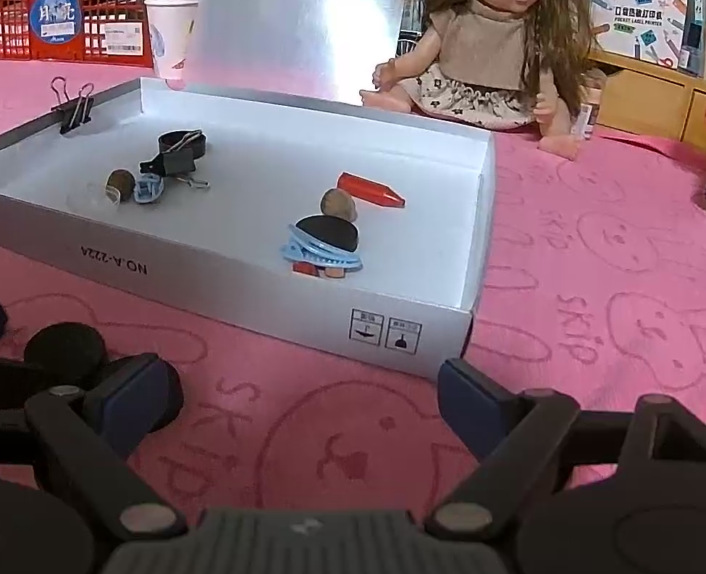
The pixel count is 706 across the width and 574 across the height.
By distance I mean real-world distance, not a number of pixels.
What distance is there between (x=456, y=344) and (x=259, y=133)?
10.78 inches

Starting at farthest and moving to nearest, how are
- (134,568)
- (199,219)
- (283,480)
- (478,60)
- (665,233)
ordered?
(478,60) > (665,233) > (199,219) > (283,480) > (134,568)

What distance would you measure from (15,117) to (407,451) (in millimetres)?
465

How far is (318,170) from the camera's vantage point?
36.1 cm

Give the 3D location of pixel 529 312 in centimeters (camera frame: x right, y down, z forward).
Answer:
(8.8, 1.4, 26.0)

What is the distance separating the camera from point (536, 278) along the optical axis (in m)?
0.287

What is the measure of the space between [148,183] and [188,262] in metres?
0.112

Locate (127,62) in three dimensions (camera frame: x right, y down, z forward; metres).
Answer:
(-0.293, -0.289, 0.616)

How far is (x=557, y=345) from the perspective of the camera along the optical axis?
0.791 ft

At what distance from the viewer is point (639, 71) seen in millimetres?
509

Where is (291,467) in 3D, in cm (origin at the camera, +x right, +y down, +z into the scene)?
(-2.0, 6.1, 17.3)

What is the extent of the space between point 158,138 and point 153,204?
11.0cm

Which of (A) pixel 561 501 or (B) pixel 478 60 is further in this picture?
(B) pixel 478 60

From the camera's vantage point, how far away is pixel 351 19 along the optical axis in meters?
0.522

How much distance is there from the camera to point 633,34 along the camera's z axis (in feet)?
1.634

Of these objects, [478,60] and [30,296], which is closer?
[30,296]

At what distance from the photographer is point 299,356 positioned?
0.707ft

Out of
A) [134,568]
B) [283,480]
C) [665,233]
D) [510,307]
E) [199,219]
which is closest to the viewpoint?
[134,568]

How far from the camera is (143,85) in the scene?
42.4 cm

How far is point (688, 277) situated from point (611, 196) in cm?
11.7

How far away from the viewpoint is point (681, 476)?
0.062 metres

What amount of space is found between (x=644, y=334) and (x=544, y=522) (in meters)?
0.232

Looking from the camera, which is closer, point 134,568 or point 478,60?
point 134,568
